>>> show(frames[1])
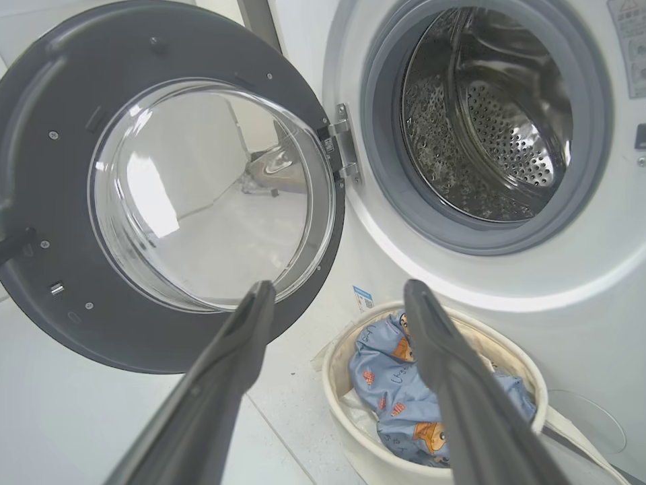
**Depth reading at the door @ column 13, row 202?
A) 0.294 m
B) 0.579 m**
A

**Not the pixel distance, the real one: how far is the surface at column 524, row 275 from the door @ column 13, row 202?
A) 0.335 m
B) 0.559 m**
B

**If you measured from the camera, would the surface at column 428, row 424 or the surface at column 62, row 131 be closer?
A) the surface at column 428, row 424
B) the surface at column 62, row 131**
B

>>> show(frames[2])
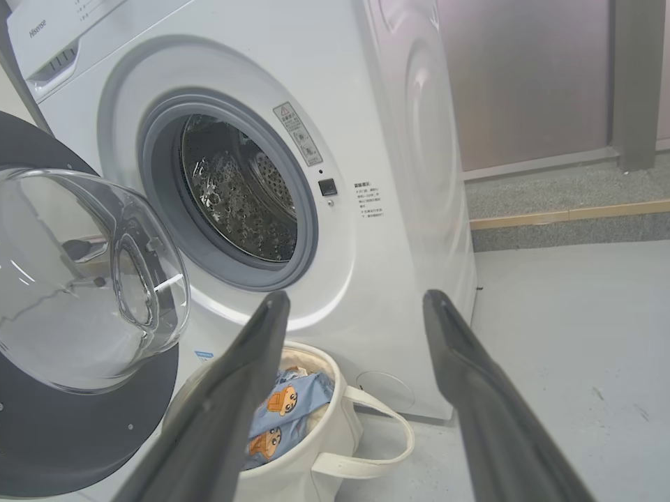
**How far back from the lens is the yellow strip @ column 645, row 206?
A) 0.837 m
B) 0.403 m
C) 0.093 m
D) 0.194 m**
A

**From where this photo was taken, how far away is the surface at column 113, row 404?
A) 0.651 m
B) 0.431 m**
B

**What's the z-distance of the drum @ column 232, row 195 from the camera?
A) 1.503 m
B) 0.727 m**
B

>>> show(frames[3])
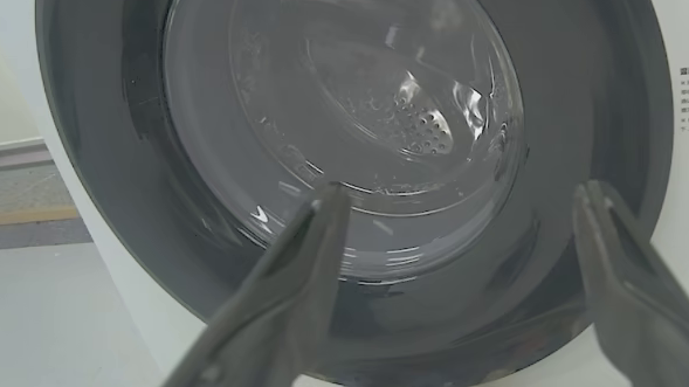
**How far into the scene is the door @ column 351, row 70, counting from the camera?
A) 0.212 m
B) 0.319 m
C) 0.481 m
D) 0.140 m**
C

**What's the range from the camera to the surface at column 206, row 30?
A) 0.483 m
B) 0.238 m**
A

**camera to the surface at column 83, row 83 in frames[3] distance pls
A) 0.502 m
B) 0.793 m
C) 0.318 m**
A

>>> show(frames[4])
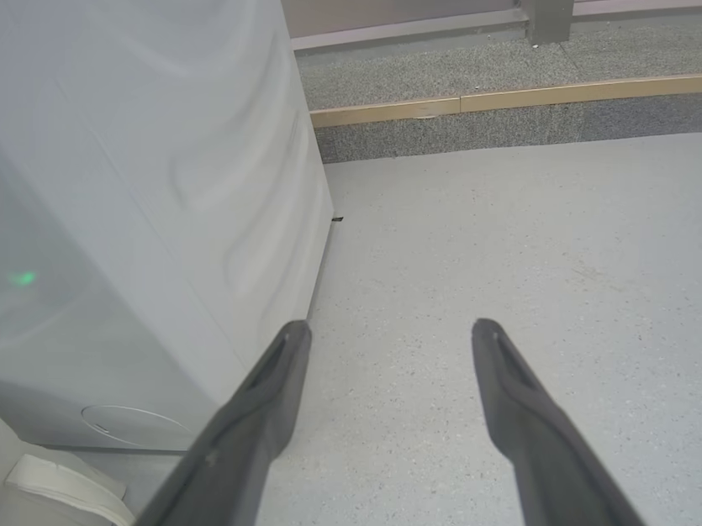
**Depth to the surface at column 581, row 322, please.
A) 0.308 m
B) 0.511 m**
B

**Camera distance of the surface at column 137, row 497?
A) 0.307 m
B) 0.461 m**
B

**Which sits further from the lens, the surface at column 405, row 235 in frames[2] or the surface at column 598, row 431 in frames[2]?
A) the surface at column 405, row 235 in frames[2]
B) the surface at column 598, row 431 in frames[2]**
B

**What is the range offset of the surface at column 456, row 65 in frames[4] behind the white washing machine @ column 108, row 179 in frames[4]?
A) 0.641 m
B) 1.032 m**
A

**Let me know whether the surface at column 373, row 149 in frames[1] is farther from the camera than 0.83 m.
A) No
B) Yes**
A

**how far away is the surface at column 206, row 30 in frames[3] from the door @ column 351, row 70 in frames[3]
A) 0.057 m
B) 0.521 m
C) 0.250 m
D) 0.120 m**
D

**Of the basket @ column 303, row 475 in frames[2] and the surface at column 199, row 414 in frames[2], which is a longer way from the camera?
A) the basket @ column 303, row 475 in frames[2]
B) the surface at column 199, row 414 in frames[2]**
A

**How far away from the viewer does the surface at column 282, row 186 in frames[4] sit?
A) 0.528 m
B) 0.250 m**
A

